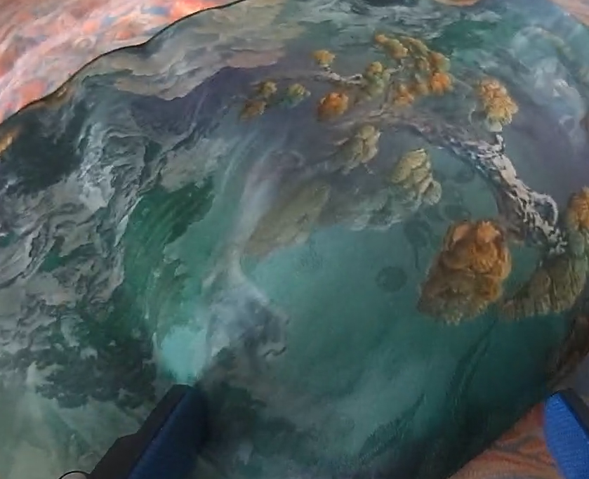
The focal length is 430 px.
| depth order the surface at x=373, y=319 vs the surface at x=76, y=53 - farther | the surface at x=76, y=53 |
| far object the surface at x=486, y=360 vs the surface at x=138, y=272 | the surface at x=138, y=272 |
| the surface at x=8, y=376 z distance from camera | 119 mm |
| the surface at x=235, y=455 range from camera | 107 mm |
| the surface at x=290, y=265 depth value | 126 mm |
